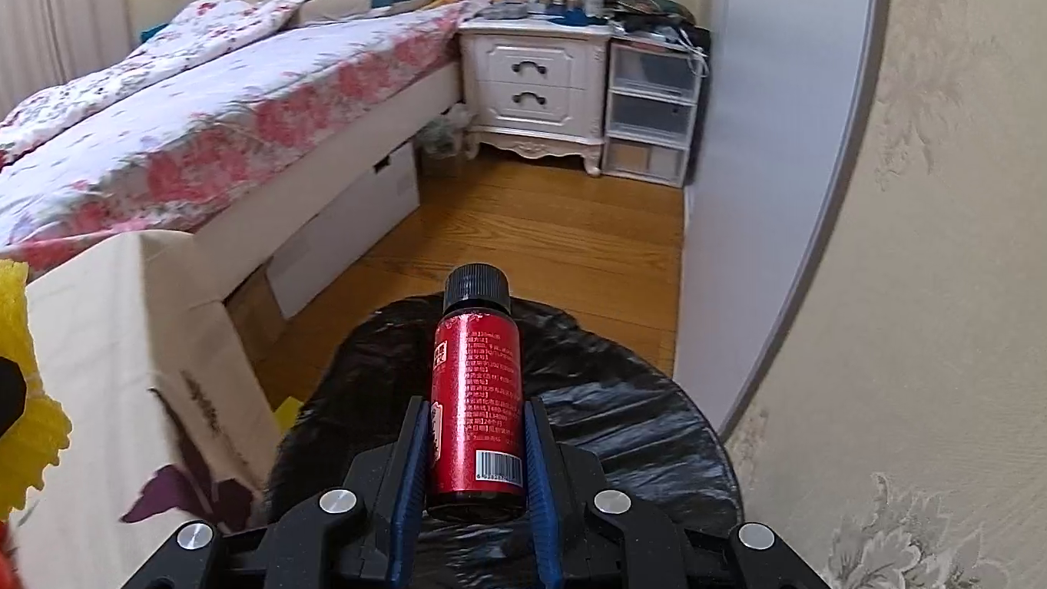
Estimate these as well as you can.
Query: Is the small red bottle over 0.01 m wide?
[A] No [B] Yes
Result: B
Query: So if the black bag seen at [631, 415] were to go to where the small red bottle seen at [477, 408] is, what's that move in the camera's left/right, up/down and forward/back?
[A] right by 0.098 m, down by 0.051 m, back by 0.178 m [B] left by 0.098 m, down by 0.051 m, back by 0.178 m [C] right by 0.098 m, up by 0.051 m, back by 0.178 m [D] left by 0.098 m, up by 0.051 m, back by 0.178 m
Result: D
